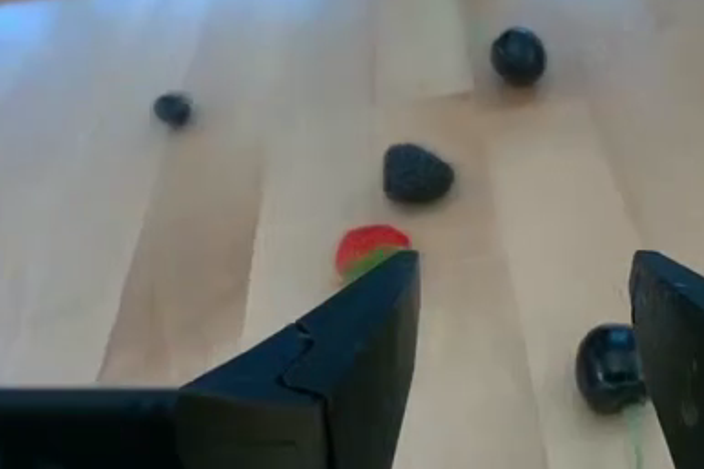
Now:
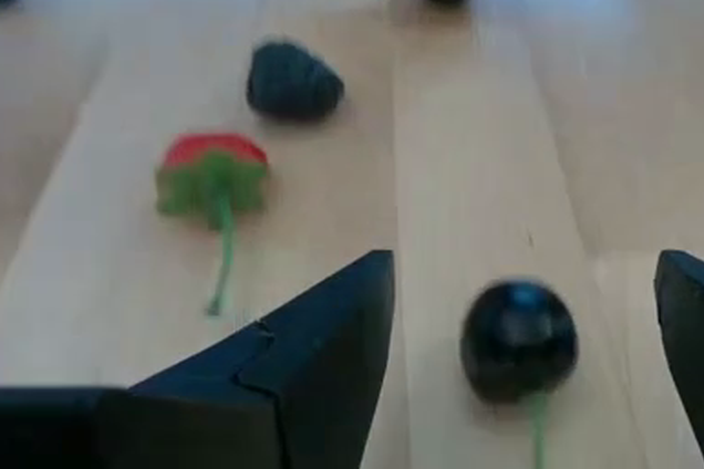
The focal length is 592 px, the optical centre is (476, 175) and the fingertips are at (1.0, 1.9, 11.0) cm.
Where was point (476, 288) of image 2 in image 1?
[584, 333]
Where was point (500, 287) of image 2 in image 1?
[601, 331]
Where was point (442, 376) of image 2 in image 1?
[563, 401]
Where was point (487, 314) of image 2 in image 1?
[592, 351]
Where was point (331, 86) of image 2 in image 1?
[444, 172]
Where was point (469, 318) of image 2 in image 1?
[579, 355]
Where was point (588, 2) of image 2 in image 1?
[639, 65]
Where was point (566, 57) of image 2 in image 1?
[626, 121]
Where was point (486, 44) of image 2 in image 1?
[558, 115]
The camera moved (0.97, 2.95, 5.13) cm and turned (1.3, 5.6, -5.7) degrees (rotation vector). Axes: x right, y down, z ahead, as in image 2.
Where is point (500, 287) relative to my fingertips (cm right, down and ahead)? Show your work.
Same point in image 1: (601, 331)
Lens distortion: small
Corrected for the turn = (601, 331) rotated by (-1.3, -5.6, 5.7) degrees = (526, 352)
Disparity in y = 352 - 287 = 65 px
Pixels from centre = 352 - 175 = 177 px
Depth = (focal length * move down - pixels from centre * move ahead) / disparity = (592 * 2.95 - 177 * 5.13) / 65 = (1746.4 - 908.01) / 65 = 838.39 / 65 = 12.9 cm
Right of the camera = (x - centre x) * depth / focal length = (500 - 476) * 12.9 / 592 = 0.5 cm
Down from the camera = (y - centre y) * depth / focal length = (287 - 175) * 12.9 / 592 = 2.4 cm
From the fingertips = (right, down, depth) - fingertips = (0.5, 2.4, 12.9) - (1.0, 1.9, 11.0) = (-0.5, 0.5, 1.9) cm
Between the fingers? no
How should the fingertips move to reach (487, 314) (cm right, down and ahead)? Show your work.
Same point in image 1: (592, 351)
Lens distortion: small
Corrected for the turn = (592, 351) rotated by (-1.3, -5.6, 5.7) degrees = (515, 371)
Disparity in y = 371 - 314 = 57 px
Pixels from centre = 371 - 175 = 196 px
Depth = (focal length * move down - pixels from centre * move ahead) / disparity = (592 * 2.95 - 196 * 5.13) / 57 = (1746.4 - 1005.48) / 57 = 740.92 / 57 = 13.0 cm
Right of the camera = (x - centre x) * depth / focal length = (487 - 476) * 13.0 / 592 = 0.2 cm
Down from the camera = (y - centre y) * depth / focal length = (314 - 175) * 13.0 / 592 = 3.1 cm
From the fingertips = (right, down, depth) - fingertips = (0.2, 3.1, 13.0) - (1.0, 1.9, 11.0) = (-0.8, 1.2, 2.0) cm
Between the fingers? no
